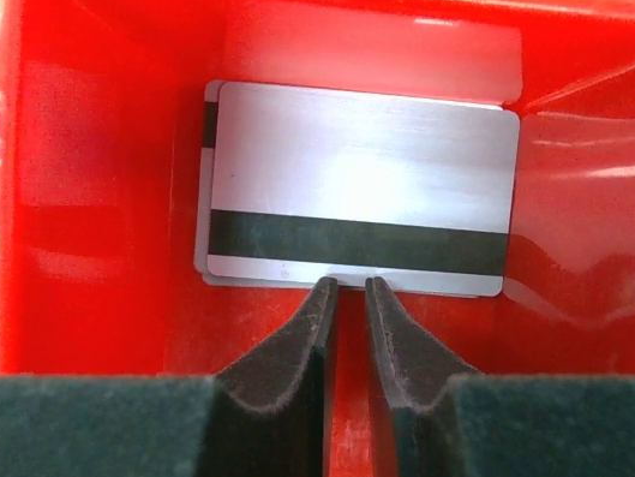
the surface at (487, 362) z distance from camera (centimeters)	16
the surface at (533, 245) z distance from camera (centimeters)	13
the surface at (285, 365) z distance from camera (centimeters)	9
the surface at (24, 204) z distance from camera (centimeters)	8
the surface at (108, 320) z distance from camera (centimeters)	11
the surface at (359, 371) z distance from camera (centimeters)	16
